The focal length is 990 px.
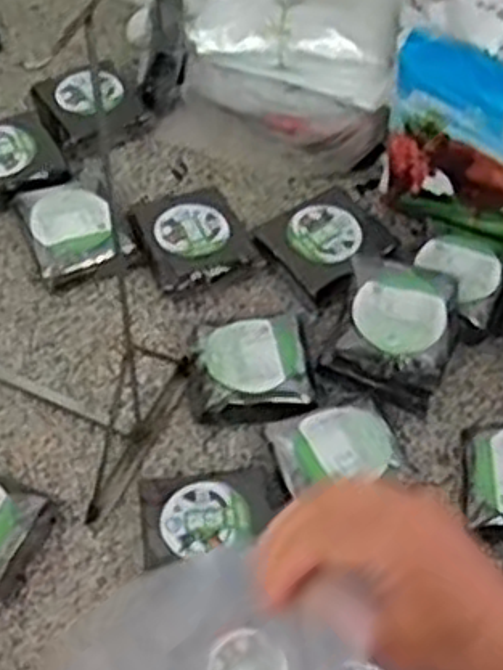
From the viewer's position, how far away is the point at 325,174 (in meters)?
1.929

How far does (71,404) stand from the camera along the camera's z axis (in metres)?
1.652

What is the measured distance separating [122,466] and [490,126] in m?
0.836

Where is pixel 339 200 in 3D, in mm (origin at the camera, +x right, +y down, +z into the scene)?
(171, -261, 1931)

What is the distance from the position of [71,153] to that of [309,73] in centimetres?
48.6

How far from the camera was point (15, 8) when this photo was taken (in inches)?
87.54

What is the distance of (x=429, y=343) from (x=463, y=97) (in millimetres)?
439

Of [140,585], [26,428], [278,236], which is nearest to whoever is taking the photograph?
[140,585]

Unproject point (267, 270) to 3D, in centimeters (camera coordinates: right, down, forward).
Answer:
(2.9, -11.5, 177.6)

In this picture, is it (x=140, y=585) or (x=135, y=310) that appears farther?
(x=135, y=310)

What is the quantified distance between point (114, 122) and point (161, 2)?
0.264 meters

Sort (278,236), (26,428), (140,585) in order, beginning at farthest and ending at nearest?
(278,236) > (26,428) > (140,585)

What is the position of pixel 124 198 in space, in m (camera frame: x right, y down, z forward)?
(-0.248, -0.266, 1.945)

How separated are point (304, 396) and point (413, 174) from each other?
50.7 centimetres

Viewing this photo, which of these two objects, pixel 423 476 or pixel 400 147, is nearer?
pixel 423 476

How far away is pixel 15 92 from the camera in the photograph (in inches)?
81.62

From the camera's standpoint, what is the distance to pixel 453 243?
1801 millimetres

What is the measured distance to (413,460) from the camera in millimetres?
1632

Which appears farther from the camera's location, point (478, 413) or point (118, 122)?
point (118, 122)

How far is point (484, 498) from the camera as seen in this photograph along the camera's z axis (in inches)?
59.27

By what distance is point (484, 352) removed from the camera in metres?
1.701

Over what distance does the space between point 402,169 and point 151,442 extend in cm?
69.6

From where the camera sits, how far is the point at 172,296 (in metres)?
1.777
